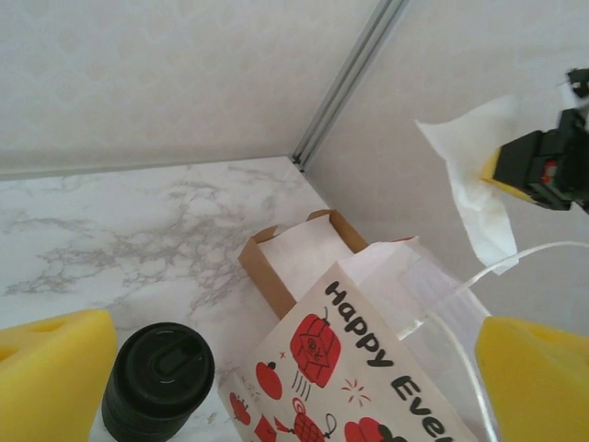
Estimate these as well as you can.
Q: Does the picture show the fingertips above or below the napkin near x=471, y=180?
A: below
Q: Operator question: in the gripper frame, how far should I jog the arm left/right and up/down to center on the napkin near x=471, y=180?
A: 0.180 metres to the right, 0.076 metres down
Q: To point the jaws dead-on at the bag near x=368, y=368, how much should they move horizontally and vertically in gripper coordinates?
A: 0.049 metres to the right, 0.139 metres down
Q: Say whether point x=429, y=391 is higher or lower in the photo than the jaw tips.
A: lower
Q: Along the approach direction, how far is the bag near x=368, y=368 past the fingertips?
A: around 0.097 metres
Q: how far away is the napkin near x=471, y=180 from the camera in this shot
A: around 0.374 metres
